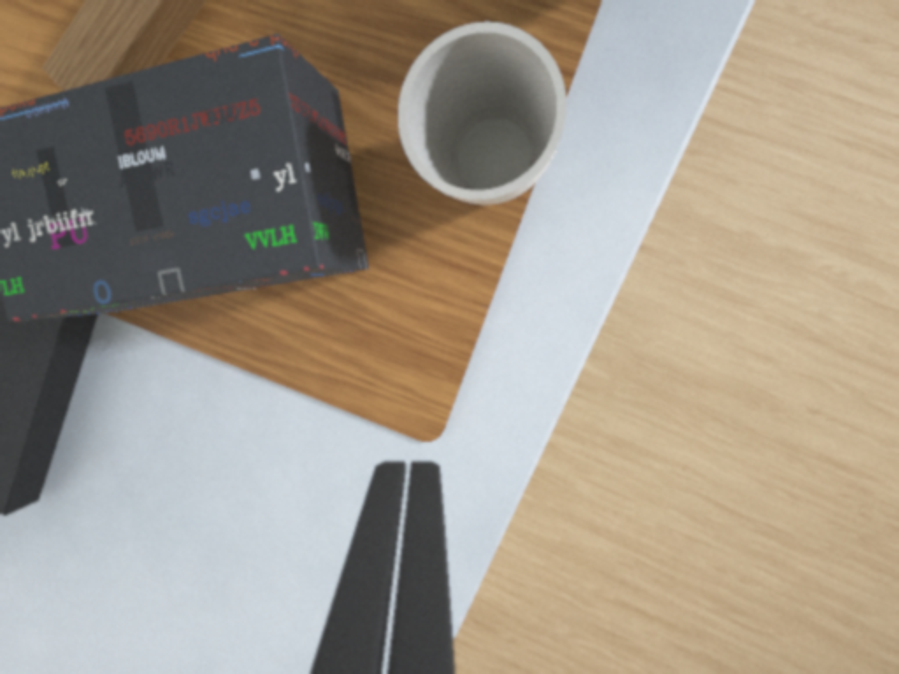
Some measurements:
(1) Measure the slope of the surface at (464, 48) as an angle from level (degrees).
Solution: 87°
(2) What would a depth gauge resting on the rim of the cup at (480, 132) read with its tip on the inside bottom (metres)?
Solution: 0.059 metres
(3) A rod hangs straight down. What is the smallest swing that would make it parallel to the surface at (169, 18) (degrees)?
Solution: 0°
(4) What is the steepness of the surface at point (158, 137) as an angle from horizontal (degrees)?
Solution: 0°
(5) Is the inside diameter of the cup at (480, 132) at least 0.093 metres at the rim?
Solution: No
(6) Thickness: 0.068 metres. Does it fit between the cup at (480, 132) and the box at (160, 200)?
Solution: No
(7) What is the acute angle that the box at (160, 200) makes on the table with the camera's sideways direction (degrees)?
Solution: 9°
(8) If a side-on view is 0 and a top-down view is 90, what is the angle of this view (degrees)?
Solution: 78°
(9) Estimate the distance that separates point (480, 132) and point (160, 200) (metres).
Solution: 0.128 metres
